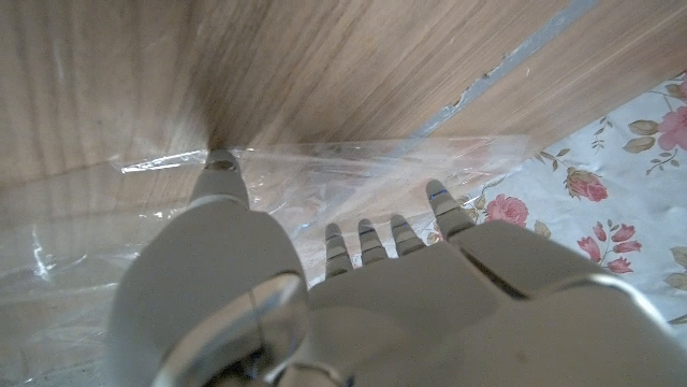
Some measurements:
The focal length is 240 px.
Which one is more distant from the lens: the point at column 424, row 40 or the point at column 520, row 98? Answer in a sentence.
The point at column 520, row 98 is deeper.
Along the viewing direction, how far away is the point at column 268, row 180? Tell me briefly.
16.3 cm or so.
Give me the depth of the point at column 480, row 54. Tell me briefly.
Roughly 14.4 cm from the viewpoint.
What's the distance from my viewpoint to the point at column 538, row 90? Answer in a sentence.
That's 20.3 cm.
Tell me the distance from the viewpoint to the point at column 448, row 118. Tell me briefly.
About 19.4 cm from the camera.
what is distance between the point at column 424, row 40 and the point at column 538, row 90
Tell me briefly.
Best guess: 14.9 cm.
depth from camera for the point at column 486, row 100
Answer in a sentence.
It's roughly 18.9 cm from the lens.
